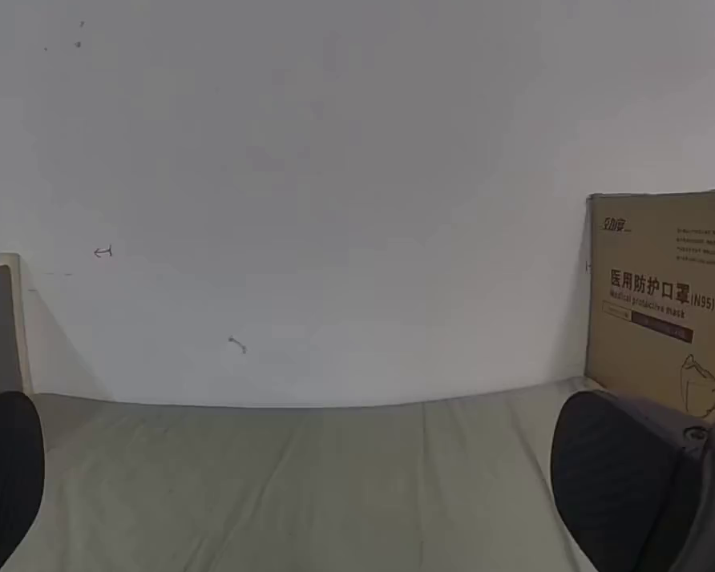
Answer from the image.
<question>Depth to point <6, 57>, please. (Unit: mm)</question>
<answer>The scene depth at point <6, 57> is 872 mm.</answer>
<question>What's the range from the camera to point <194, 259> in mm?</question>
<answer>The estimated depth of point <194, 259> from the camera is 1027 mm.</answer>
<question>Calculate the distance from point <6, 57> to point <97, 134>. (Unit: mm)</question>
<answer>Taking depth into account, point <6, 57> and point <97, 134> are 403 mm apart.</answer>
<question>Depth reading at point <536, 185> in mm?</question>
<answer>The distance between the lens and point <536, 185> is 1084 mm.</answer>
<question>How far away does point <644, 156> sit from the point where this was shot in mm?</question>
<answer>Point <644, 156> has a depth from the camera of 1105 mm.</answer>
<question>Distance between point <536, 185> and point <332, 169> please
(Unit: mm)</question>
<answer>The real-world distance between point <536, 185> and point <332, 169> is approximately 519 mm.</answer>
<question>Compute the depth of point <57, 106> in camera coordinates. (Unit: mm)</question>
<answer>Seen from the camera, point <57, 106> lies at a depth of 920 mm.</answer>
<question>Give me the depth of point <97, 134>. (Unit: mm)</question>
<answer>The z-distance from the camera to point <97, 134> is 947 mm.</answer>
